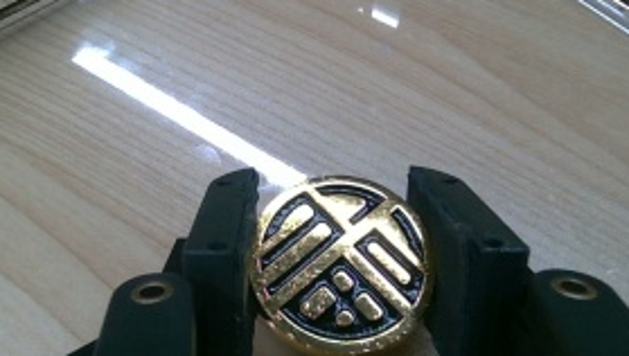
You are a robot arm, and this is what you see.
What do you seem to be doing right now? I seem to be gripping or about to grip a round, patterned object between my two fingers.
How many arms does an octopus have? Eight arms
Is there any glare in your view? Yes, a bright streak of light reflects off the glossy wood-grain surface.
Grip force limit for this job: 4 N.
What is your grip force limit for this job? 4 N
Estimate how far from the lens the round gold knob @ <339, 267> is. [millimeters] 79 millimeters.
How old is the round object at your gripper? I can't tell its age from the photo.
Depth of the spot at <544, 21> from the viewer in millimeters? 152 millimeters.
